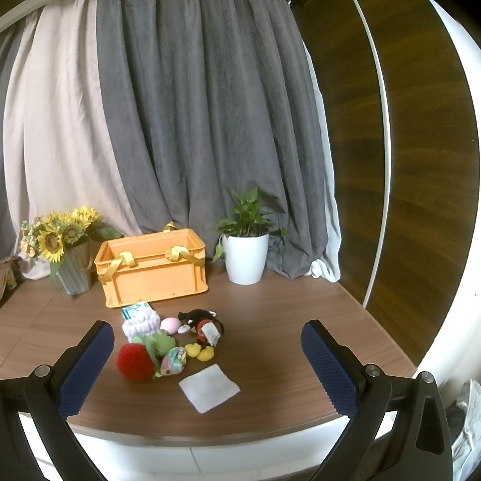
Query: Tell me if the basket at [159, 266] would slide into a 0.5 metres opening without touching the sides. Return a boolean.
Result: true
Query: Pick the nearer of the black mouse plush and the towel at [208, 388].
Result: the towel
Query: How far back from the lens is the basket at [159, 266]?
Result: roughly 0.568 metres
